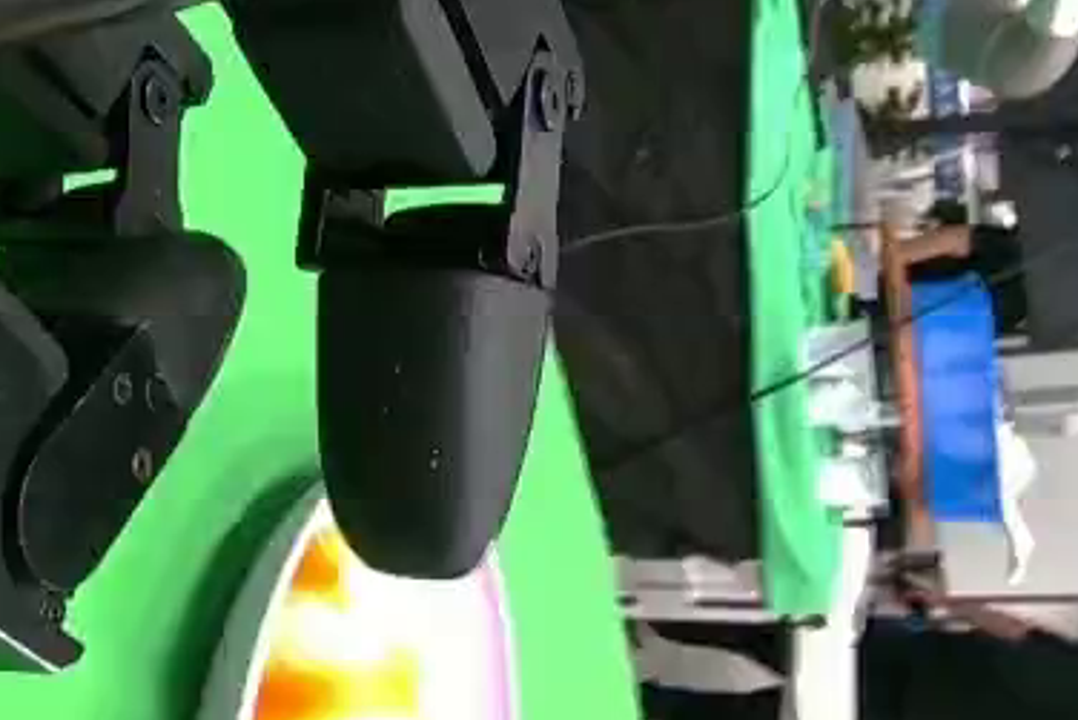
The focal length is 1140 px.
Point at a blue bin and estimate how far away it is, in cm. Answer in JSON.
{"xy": [959, 339], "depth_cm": 114.1}
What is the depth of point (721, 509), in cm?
112.7
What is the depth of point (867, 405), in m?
1.09
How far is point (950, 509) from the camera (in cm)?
115.9
